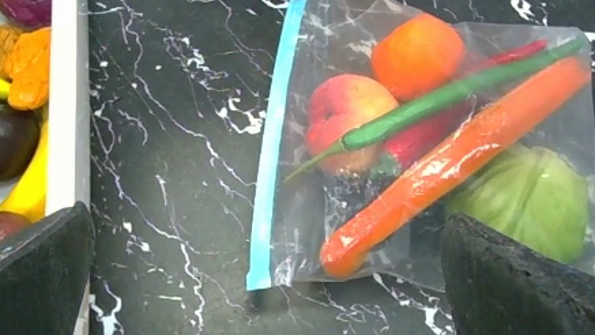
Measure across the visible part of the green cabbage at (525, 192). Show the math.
True span ~ 8.3 cm
Edges: (482, 171), (588, 222)
Span in pixels = sqrt((588 - 482)**2 + (222 - 171)**2) = 118 px
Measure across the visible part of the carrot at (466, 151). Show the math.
True span ~ 24.1 cm
Edges: (323, 266), (579, 61)
Span in pixels = sqrt((579 - 323)**2 + (266 - 61)**2) = 328 px
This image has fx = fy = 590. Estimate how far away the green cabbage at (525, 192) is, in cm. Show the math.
Depth = focal length * true span / span in pixels = 590 * 8.3 / 118 = 41.5 cm
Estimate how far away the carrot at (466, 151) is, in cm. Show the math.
Depth = focal length * true span / span in pixels = 590 * 24.1 / 328 = 43.4 cm
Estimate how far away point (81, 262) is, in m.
0.144
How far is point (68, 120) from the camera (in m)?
0.343
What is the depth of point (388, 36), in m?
0.469
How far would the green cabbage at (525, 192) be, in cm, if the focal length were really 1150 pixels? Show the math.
Depth = focal length * true span / span in pixels = 1150 * 8.3 / 118 = 80.9 cm
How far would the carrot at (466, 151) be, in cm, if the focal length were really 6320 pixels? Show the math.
Depth = focal length * true span / span in pixels = 6320 * 24.1 / 328 = 464.4 cm
